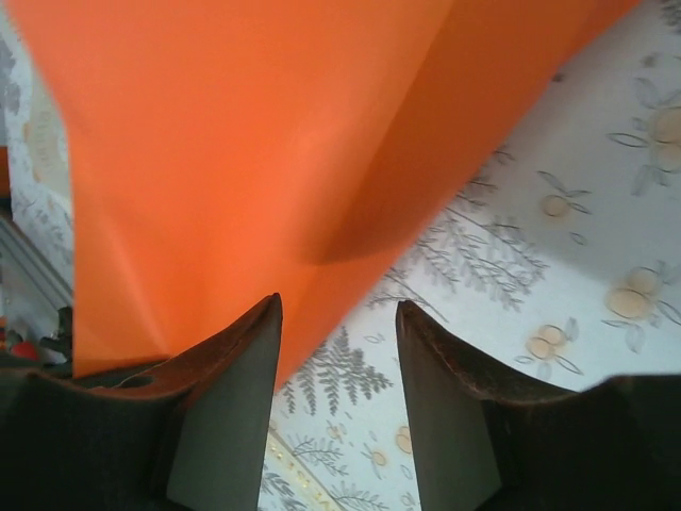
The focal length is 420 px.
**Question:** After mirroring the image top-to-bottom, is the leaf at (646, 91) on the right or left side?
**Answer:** right

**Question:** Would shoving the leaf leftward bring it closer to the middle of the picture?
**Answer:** yes

